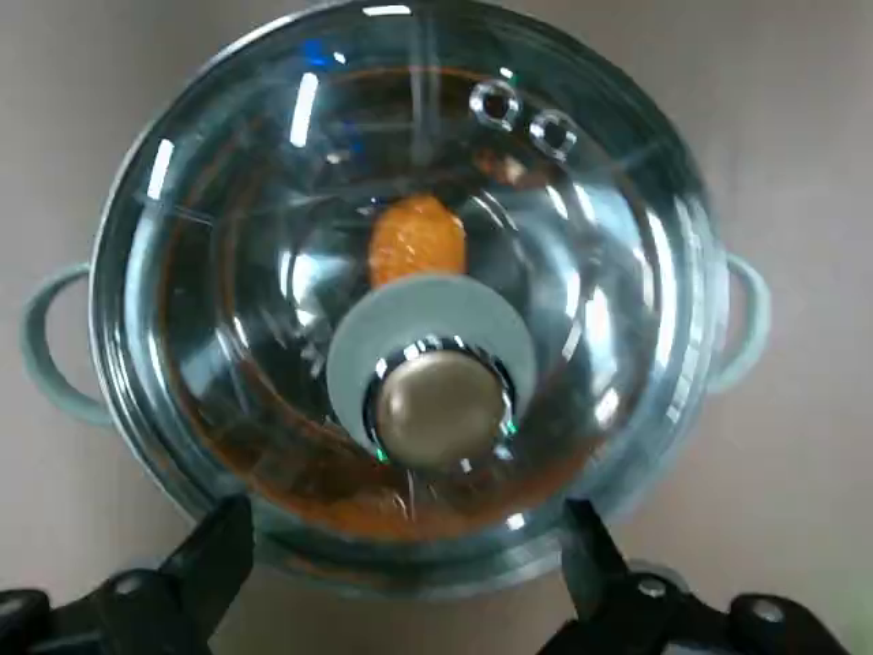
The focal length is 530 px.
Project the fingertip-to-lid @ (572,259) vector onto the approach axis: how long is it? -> 113 millimetres.
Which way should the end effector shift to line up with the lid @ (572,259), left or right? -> Right.
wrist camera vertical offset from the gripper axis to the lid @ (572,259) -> 74 millimetres up.
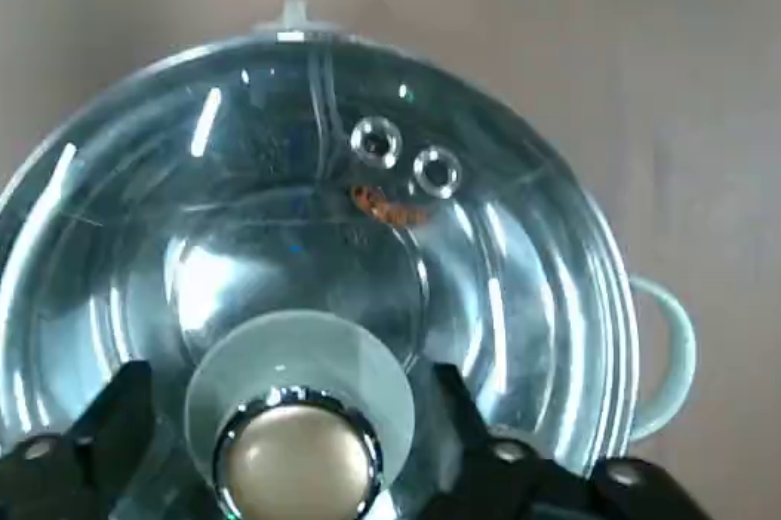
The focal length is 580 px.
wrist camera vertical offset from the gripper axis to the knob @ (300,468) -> 19 millimetres down.
